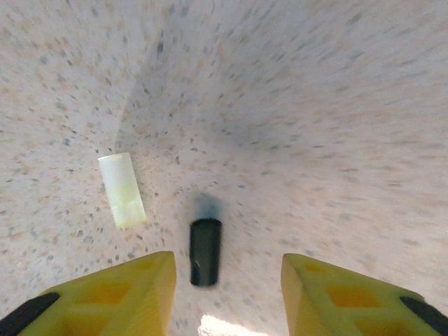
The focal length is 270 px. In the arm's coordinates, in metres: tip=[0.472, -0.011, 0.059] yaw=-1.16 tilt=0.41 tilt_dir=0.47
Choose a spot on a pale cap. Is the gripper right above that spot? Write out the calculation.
Pale cap: at (122, 190)
Going straight down, the gripper lands at: (230, 227)
Offset right in the image ≈ -0.056 m
Offset up in the image ≈ 0.020 m
Image right, in the arm's axes = (cos(yaw), sin(yaw)) = (cos(-1.16), sin(-1.16)) = (0.399, -0.917)
Image up, in the arm's axes = (-sin(yaw), cos(yaw)) = (0.917, 0.399)
Move = offset right × image right + offset up × image up = -0.056 × (0.399, -0.917) + 0.020 × (0.917, 0.399) = (-0.004, 0.059) m
Goal = tip + move = (0.472, -0.011) + (-0.004, 0.059) = (0.468, 0.048) m
Distance to move = √((-0.004)² + 0.059²) = 0.059 m
Lined up (within 0.02 m)? 0.059 ≥ 0.02, so no
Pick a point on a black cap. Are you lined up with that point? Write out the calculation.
Black cap: at (205, 250)
Going straight down, the gripper lands at: (230, 227)
Offset right in the image ≈ -0.013 m
Offset up in the image ≈ -0.009 m
Image right, in the arm's axes = (cos(yaw), sin(yaw)) = (cos(-1.16), sin(-1.16)) = (0.399, -0.917)
Image up, in the arm's axes = (-sin(yaw), cos(yaw)) = (0.917, 0.399)
Move = offset right × image right + offset up × image up = -0.013 × (0.399, -0.917) + (-0.009) × (0.917, 0.399) = (-0.013, 0.008) m
Goal = tip + move = (0.472, -0.011) + (-0.013, 0.008) = (0.459, -0.003) m
Distance to move = √((-0.013)² + 0.008²) = 0.015 m
Lined up (within 0.02 m)? 0.015 < 0.02, so yes
